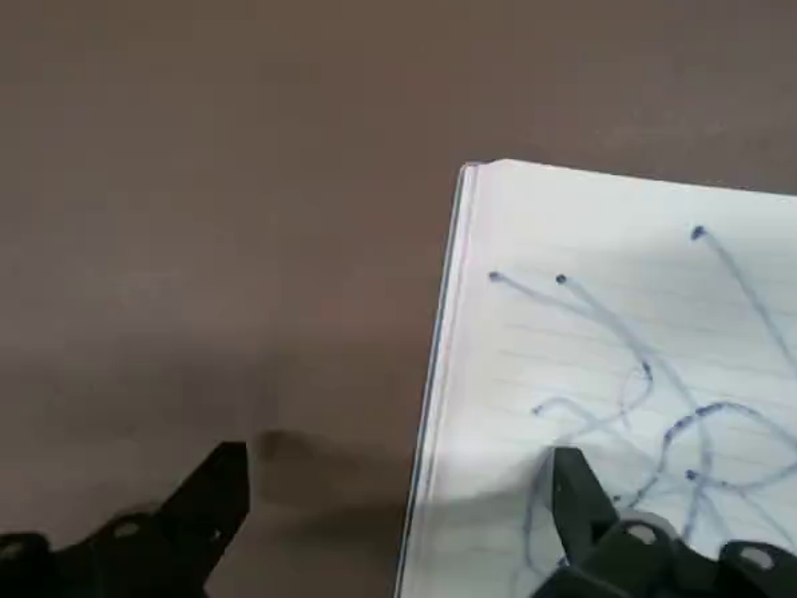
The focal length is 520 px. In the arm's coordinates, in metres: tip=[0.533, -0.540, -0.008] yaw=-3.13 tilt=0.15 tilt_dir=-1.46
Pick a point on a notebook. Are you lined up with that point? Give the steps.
Notebook: at (658, 327)
Where the gripper would land: (402, 452)
Error right in the picture ≈ 0.071 m
Error up in the picture ≈ 0.038 m
Picture right, in the arm's axes = (cos(yaw), sin(yaw)) = (cos(-3.13), sin(-3.13)) = (-1.000, -0.012)
Picture up, in the arm's axes = (-sin(yaw), cos(yaw)) = (0.012, -1.000)
Move = error right × picture right + error up × picture up = 0.071 × (-1.000, -0.012) + 0.038 × (0.012, -1.000) = (-0.071, -0.039) m
Target = tip + move = (0.533, -0.540) + (-0.071, -0.039) = (0.462, -0.579) m
Length of the move = √((-0.071)² + (-0.039)²) = 0.081 m
Lined up (within 0.02 m)? 0.081 ≥ 0.02, so no
